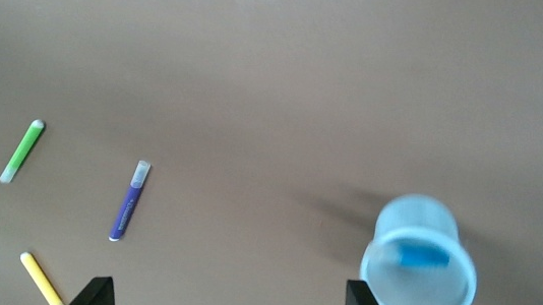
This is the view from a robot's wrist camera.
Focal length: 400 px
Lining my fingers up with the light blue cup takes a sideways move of 17.9 cm right.
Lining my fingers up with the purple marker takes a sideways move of 14.1 cm left.
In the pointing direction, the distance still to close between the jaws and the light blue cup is 23.4 cm.
